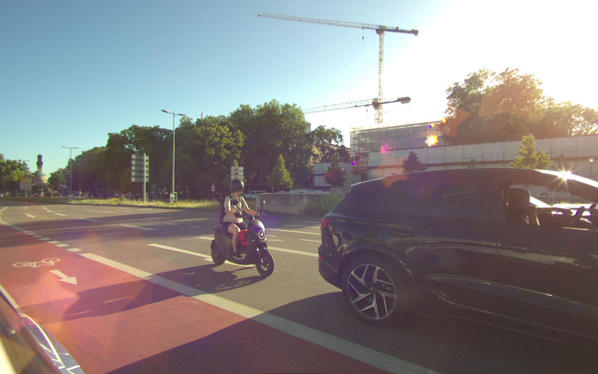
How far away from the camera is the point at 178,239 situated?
9.68 meters

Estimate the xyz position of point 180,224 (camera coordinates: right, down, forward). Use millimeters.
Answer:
(-5148, 1695, 14012)

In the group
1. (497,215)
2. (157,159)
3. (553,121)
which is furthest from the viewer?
(157,159)

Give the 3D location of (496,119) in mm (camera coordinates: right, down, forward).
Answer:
(31118, -9982, 47765)

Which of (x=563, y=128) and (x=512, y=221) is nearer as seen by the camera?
(x=512, y=221)

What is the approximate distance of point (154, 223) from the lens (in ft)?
47.2

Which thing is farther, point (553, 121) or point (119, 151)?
point (119, 151)

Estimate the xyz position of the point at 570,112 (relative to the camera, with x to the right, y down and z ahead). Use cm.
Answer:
(4945, -1280, 5562)

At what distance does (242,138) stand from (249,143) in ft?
26.4

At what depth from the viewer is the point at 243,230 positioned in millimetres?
5821

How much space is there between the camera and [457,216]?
2.91 m

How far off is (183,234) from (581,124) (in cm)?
7145

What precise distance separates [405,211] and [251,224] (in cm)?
295

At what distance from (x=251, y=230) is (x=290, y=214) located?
432 inches

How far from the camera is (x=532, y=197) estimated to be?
3354mm

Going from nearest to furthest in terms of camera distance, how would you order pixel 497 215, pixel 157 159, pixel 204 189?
1. pixel 497 215
2. pixel 204 189
3. pixel 157 159

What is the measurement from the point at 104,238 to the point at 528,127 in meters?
61.8

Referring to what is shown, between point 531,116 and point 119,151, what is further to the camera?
point 119,151

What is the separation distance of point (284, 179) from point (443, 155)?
24.8 meters

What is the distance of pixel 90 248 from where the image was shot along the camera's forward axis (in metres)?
8.20

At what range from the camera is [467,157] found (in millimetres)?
44676

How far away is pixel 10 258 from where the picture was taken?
724cm

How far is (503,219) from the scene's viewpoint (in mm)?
2707
